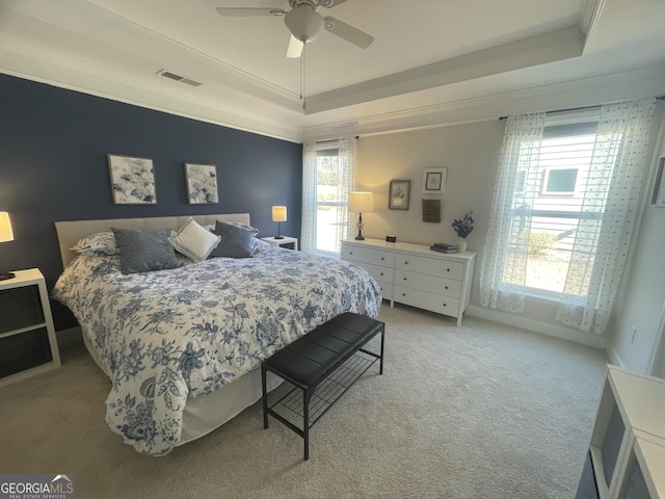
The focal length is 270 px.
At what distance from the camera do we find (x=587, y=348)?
268 cm

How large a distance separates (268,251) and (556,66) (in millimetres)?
3197

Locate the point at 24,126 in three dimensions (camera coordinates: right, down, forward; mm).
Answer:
(-2568, -1026, 2238)

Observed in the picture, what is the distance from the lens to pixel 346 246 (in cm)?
387

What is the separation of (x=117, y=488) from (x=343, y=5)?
313 cm

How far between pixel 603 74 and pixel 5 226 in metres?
5.03

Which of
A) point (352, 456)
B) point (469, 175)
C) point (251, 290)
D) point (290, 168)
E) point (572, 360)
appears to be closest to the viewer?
point (352, 456)

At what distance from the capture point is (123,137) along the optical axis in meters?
2.77

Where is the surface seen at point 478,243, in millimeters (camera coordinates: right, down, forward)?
(1772, -69, 3260)

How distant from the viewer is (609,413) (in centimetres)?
117

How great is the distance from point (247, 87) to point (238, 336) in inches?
110

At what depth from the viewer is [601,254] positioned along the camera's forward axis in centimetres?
254

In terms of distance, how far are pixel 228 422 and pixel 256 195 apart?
3.10 m

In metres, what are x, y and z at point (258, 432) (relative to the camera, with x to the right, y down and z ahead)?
(-0.46, 1.15, 1.68)

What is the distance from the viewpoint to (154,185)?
3035 millimetres

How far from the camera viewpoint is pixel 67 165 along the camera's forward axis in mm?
2477

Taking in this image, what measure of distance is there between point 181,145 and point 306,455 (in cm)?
339

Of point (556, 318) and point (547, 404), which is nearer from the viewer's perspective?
point (547, 404)

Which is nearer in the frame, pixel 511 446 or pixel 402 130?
pixel 511 446

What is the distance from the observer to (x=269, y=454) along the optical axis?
5.04ft

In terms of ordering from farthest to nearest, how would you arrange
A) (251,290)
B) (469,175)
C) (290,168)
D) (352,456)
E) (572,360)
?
(290,168) → (469,175) → (572,360) → (251,290) → (352,456)

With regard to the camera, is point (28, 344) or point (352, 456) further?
point (28, 344)

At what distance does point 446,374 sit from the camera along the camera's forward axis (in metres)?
2.26
